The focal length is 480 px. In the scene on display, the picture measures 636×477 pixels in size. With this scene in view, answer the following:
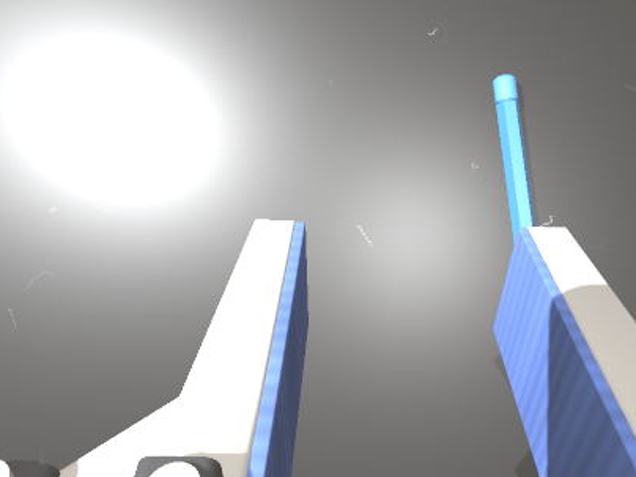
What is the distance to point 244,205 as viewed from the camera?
184mm

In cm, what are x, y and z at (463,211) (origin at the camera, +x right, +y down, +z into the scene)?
(5.3, -1.0, 17.2)

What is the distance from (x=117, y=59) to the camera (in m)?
0.19

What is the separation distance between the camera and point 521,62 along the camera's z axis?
0.553 ft

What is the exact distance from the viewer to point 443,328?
0.566 feet

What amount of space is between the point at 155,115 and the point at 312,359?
110 mm

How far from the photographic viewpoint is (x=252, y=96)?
18.4 centimetres

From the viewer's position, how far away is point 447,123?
0.17 meters

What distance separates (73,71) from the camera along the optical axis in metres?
0.20

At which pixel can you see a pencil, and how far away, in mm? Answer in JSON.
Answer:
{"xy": [513, 153], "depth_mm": 162}

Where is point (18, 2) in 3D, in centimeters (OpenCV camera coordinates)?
(-12.1, -9.6, 20.0)

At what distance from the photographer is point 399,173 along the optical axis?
6.91 inches
